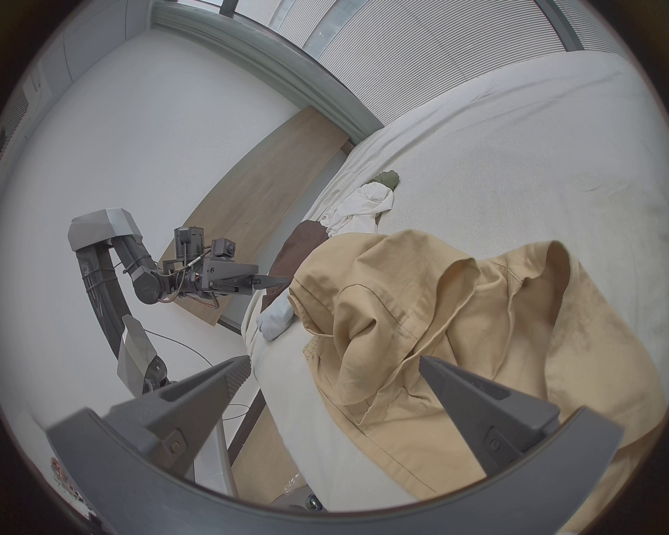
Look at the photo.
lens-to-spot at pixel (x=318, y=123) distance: 1.059 m.
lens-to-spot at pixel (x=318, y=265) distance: 0.214 m.
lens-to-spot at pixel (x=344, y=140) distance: 1.152 m.
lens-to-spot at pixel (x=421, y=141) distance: 0.447 m.
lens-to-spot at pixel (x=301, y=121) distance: 0.999 m.
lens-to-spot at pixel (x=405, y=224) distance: 0.317 m.
